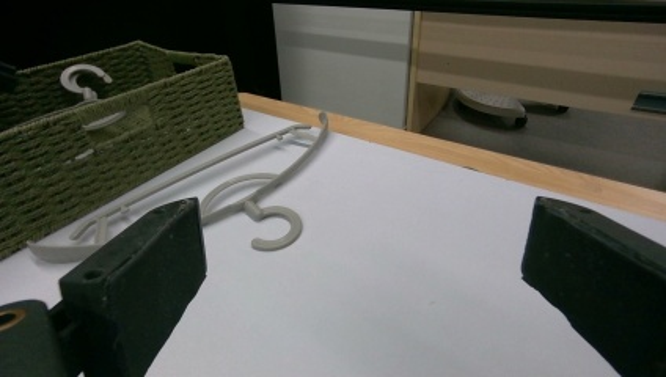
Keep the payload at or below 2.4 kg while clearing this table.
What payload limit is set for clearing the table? 2.4 kg
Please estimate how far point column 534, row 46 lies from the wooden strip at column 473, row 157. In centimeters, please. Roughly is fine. The actual distance between point column 534, row 46 and the wooden strip at column 473, row 157 is close to 99 cm.
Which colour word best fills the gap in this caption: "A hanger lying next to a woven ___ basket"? Green
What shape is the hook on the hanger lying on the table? It is curved like an open letter C.
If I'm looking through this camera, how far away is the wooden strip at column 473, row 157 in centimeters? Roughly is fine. The distance between the lens and the wooden strip at column 473, row 157 is 50 cm.
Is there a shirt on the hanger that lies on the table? No
